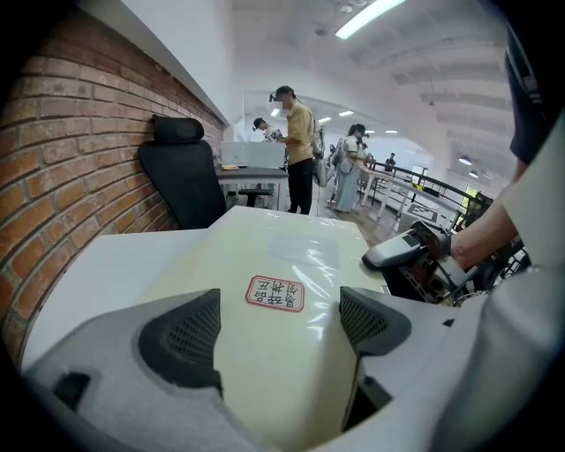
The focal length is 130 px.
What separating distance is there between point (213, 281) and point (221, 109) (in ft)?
6.618

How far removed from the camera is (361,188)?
3.055 m

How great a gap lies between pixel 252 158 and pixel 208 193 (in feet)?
2.210

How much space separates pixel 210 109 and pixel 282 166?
45.20 inches

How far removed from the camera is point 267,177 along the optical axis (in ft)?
3.245

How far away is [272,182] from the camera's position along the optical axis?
1.021 metres

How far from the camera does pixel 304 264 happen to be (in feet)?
0.392

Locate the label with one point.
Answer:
[275, 292]

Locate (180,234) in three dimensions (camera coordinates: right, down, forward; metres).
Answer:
(-0.227, 0.018, 0.260)

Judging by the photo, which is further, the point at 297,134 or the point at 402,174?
the point at 402,174

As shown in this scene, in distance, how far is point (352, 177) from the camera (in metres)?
2.032

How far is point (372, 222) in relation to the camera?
2073 mm

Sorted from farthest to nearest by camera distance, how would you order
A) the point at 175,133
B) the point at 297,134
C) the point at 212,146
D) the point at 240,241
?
1. the point at 212,146
2. the point at 297,134
3. the point at 175,133
4. the point at 240,241

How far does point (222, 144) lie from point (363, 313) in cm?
144.6

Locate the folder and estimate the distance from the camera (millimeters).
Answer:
[283, 237], 141 millimeters

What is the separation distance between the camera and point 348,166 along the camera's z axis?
6.392 feet

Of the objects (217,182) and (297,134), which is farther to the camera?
(297,134)

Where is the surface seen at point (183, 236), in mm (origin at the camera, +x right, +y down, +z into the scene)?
(-216, 22, 256)

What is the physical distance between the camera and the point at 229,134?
212.2 centimetres
